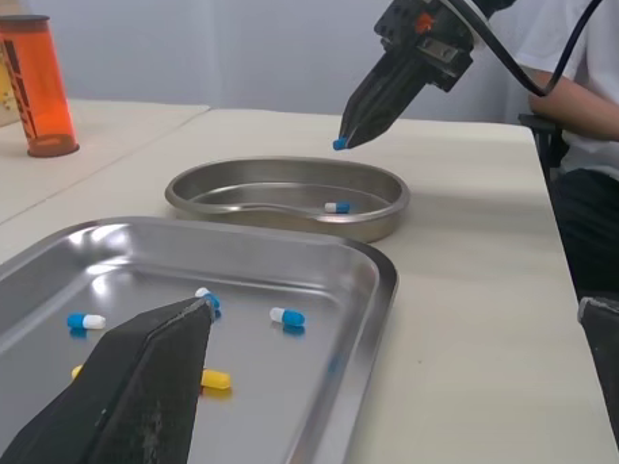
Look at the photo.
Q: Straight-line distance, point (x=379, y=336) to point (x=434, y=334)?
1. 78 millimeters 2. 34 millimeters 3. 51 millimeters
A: 3
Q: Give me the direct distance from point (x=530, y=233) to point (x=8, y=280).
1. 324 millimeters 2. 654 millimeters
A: 1
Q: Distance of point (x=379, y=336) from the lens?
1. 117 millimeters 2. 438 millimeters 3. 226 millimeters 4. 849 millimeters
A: 3
